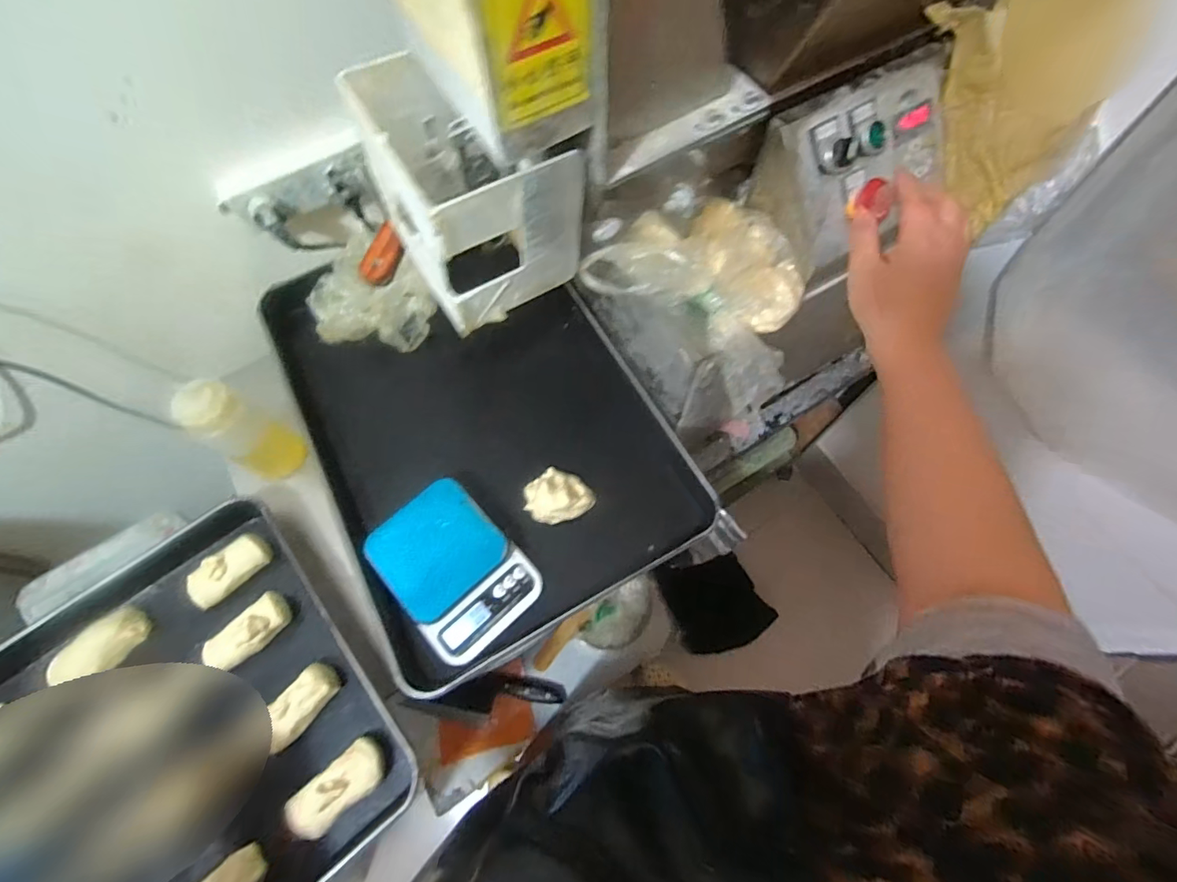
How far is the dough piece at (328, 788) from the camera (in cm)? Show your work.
Endpoints: (289, 830), (381, 748)
True size ≈ 12.5 cm
Size in pixels = √((381 - 289)² + (830 - 748)²) = 123 px
Focal length ≈ 510 px
Depth = focal length × true size / size in pixels = 510 × 12.5 / 123 = 51.8 cm
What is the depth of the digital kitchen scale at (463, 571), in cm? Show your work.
Endpoints: (397, 510), (504, 630)
True size ≈ 18.6 cm
Size in pixels = √((504 - 397)² + (630 - 510)²) = 161 px
Depth = focal length × true size / size in pixels = 510 × 18.6 / 161 = 58.9 cm
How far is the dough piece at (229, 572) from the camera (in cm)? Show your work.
Endpoints: (189, 599), (263, 539)
True size ≈ 11.0 cm
Size in pixels = √((263 - 189)² + (599 - 539)²) = 95 px
Depth = focal length × true size / size in pixels = 510 × 11.0 / 95 = 59.1 cm
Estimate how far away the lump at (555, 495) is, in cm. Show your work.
Endpoints: (531, 518), (581, 479)
True size ≈ 7.6 cm
Size in pixels = √((581 - 531)² + (518 - 479)²) = 63 px
Depth = focal length × true size / size in pixels = 510 × 7.6 / 63 = 61.5 cm
